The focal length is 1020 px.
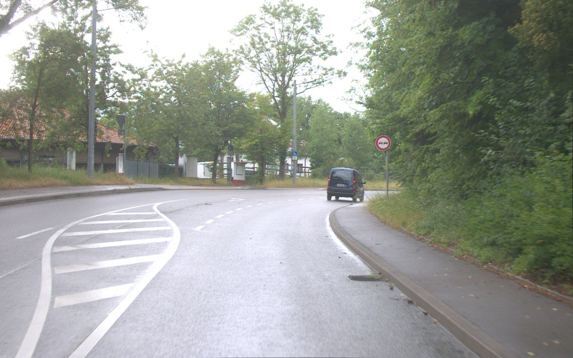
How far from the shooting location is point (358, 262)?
16520 mm

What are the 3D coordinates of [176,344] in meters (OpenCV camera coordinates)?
(-0.91, 1.42, 8.60)

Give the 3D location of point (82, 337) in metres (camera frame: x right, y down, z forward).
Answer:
(-1.74, 1.38, 8.78)

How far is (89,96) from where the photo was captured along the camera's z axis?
44699mm

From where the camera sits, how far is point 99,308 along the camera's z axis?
412 inches

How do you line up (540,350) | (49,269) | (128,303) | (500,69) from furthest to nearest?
1. (500,69)
2. (49,269)
3. (128,303)
4. (540,350)

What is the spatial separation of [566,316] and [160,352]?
12.6 feet

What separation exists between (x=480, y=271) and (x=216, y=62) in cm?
5765

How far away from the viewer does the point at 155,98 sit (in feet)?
170

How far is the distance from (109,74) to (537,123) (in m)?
38.1

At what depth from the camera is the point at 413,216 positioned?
23.2 meters

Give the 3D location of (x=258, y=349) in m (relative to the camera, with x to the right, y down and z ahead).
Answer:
(-0.22, 1.43, 8.45)

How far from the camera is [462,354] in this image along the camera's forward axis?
8.30m

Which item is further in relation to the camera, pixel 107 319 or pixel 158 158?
pixel 158 158

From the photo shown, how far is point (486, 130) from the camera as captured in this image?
19.0 metres

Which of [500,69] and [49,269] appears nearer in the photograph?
[49,269]

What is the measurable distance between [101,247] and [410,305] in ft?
24.8

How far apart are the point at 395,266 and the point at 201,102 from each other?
50412 mm

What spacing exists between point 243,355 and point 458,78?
12.6m

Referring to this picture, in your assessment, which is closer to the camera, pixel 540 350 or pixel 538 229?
pixel 540 350

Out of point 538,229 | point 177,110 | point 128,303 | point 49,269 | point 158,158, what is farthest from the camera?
point 158,158

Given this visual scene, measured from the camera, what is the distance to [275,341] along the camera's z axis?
8.90 metres

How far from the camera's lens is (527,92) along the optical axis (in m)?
15.7
